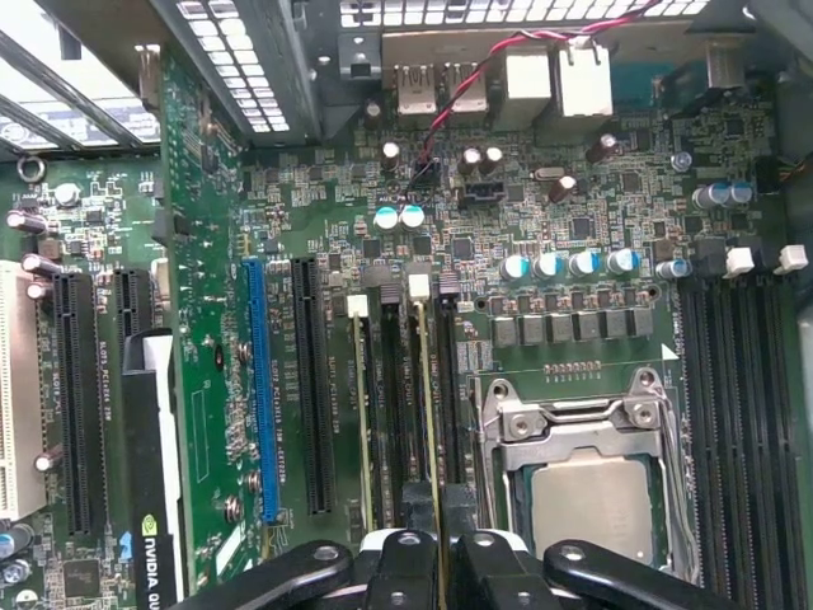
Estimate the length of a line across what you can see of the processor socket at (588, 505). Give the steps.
Physical size ≈ 4.4 cm
Edge pixels: (532, 505), (651, 505)
Size in pixels = 651 - 532 = 119 px
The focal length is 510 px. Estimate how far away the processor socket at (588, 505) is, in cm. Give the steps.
Depth = focal length · physical size / size in pixels = 510 · 4.4 / 119 = 18.9 cm
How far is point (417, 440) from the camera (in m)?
0.176
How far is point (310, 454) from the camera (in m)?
0.179
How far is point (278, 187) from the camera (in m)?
0.185
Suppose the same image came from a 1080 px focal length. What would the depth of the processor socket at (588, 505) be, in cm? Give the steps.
Depth = focal length · physical size / size in pixels = 1080 · 4.4 / 119 = 39.9 cm
